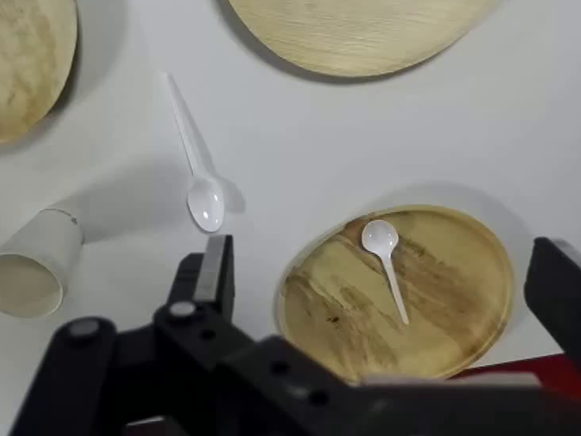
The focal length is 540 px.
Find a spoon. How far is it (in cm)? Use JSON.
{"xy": [379, 239], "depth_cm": 56.4}
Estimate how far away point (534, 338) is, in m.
0.642
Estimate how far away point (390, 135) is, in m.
0.524
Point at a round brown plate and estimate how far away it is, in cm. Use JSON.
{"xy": [337, 315], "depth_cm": 62.7}
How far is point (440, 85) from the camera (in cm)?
49.9
